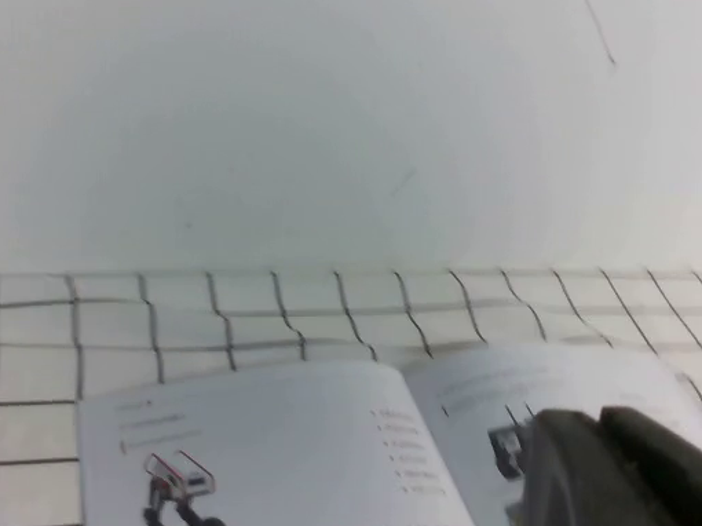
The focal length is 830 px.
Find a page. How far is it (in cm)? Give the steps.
Position in the image: (307, 470)
Edge pixels: (81, 470), (445, 470)
Apparent span = 445 − 81 = 364 px
Actual span ≈ 21.1 cm
Depth = focal length × actual span / apparent span = 830 × 21.1 / 364 = 48.1 cm
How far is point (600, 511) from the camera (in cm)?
8.3
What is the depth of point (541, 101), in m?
0.564
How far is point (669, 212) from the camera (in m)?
0.678
